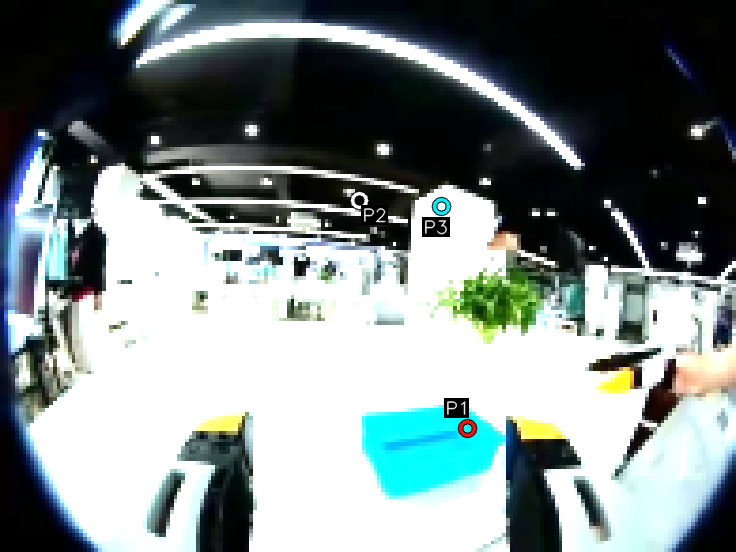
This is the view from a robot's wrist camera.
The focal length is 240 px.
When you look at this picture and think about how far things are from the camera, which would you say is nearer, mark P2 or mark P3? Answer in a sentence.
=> The closer one is mark P3.
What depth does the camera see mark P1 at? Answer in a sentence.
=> It's about 12.7 in away.
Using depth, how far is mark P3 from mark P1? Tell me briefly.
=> Straight line: 124.8 in.
